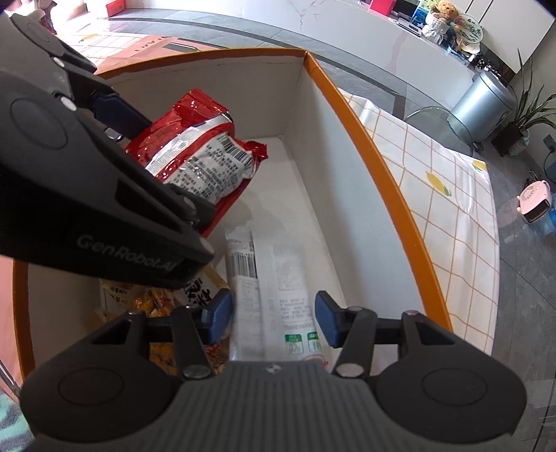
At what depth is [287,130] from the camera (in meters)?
0.264

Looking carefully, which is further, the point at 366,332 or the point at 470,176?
the point at 470,176

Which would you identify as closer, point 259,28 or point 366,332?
point 366,332

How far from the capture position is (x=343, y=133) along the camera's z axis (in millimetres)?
167

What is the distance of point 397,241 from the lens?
0.467ft

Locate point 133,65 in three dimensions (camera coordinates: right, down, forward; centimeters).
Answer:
(-10.7, -12.8, 14.5)

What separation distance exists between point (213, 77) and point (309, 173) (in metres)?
0.124

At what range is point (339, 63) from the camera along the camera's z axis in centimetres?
111.8

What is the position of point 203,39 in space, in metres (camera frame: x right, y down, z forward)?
(-0.377, -1.037, 1.057)

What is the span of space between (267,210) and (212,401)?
0.205 metres

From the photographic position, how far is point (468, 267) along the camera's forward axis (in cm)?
26.0

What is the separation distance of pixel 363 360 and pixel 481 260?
331 millimetres

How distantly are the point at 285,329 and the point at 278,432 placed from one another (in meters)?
0.102

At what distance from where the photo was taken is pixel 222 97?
20.7cm

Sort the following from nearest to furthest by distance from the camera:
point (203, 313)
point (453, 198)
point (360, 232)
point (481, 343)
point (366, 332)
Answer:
point (366, 332)
point (203, 313)
point (360, 232)
point (481, 343)
point (453, 198)

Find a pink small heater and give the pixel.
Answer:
(535,202)

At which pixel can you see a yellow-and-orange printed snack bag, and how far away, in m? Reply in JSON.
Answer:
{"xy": [156, 303], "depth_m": 0.145}

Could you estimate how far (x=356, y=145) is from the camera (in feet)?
0.518

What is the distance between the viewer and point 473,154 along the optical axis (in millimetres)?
1058
